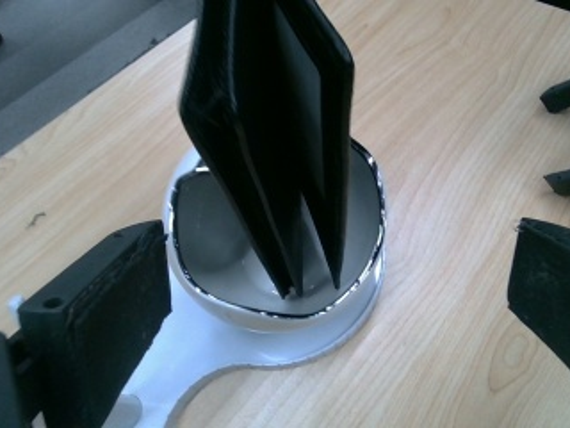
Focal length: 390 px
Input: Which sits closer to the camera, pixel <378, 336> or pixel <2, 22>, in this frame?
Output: pixel <378, 336>
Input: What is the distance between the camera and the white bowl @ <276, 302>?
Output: around 26.3cm
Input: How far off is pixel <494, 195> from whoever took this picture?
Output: around 30.8cm
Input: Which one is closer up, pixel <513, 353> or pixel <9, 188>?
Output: pixel <513, 353>
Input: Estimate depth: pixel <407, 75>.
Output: around 38.5cm
